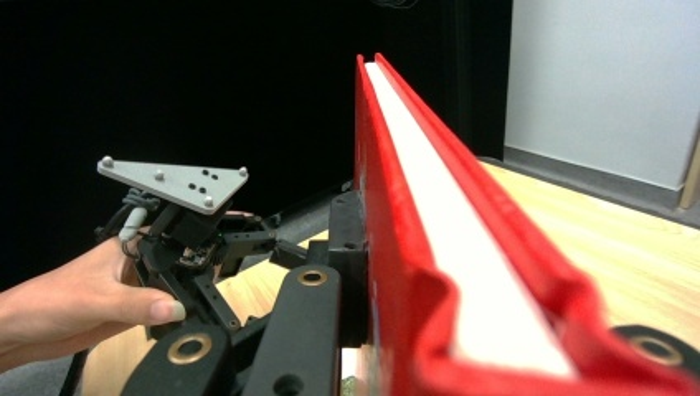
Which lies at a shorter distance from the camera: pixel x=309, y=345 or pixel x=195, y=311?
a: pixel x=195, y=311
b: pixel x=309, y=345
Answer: b
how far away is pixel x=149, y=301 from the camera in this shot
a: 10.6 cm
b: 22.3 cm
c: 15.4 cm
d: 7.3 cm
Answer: b
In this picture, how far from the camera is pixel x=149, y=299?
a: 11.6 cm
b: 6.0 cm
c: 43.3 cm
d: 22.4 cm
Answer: d
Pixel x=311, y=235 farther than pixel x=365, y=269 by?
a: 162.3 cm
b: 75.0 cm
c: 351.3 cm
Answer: a
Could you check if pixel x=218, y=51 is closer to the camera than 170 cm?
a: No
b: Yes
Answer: b
